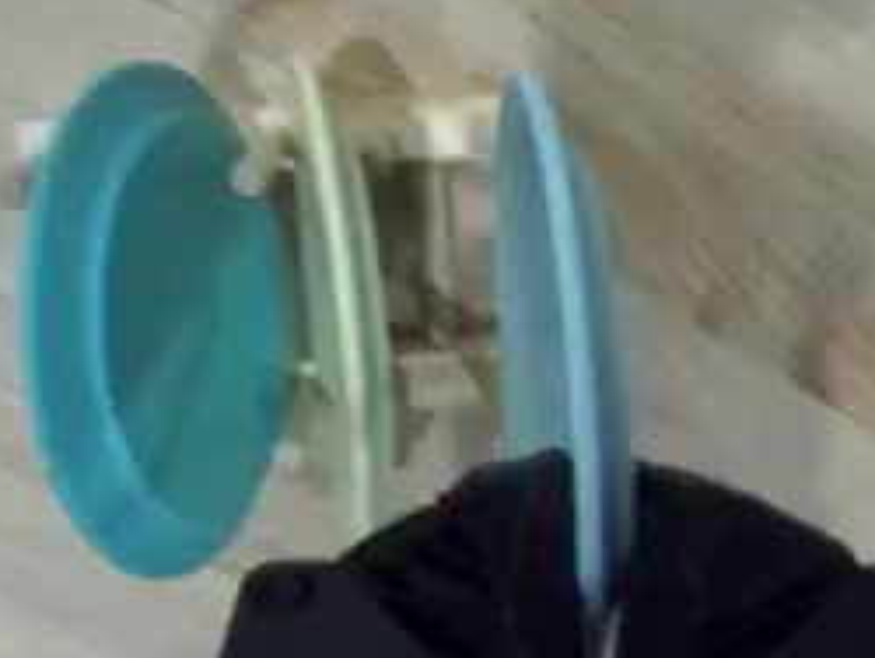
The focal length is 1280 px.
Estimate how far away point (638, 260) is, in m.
0.366
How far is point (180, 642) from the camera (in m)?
0.383
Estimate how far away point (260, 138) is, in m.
0.322
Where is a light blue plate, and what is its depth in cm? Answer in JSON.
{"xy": [159, 365], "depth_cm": 27.6}
